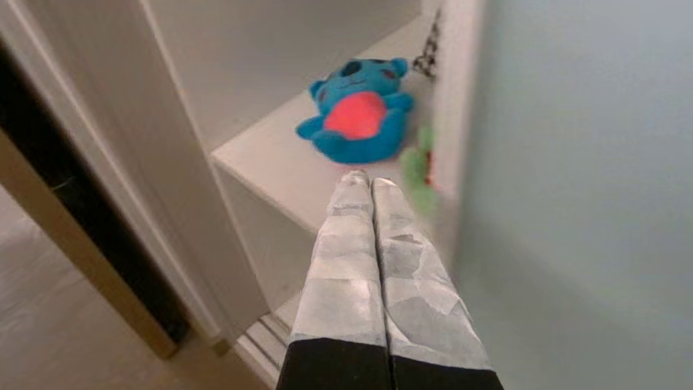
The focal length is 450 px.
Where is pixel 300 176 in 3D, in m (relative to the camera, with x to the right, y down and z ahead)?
(-0.061, -0.024, 0.599)

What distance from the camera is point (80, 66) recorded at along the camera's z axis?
526 millimetres

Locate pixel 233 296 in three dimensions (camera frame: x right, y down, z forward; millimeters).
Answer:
(-225, 202, 885)

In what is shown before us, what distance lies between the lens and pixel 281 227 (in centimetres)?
86.8

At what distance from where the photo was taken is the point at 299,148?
0.640 m

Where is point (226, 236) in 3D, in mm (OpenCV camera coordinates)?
(-215, 74, 802)

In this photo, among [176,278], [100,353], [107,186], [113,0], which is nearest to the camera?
[113,0]

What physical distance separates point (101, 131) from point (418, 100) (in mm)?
436

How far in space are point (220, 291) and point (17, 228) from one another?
0.936 metres

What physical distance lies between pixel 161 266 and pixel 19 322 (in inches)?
24.32

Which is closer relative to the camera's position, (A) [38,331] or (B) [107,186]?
(B) [107,186]

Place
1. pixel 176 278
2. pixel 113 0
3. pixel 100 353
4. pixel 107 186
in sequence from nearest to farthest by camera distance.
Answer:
pixel 113 0, pixel 107 186, pixel 176 278, pixel 100 353

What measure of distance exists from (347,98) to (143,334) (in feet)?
2.254

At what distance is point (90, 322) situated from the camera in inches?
43.15

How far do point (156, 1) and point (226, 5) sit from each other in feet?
0.306

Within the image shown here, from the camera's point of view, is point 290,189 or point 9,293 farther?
point 9,293

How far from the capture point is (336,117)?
0.585m

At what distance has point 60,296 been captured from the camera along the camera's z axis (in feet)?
3.801

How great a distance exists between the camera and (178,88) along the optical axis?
60.8cm

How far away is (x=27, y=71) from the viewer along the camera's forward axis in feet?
1.730

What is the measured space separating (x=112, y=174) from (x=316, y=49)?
368 millimetres

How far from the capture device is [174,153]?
2.164 ft

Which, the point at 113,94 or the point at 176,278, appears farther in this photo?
the point at 176,278
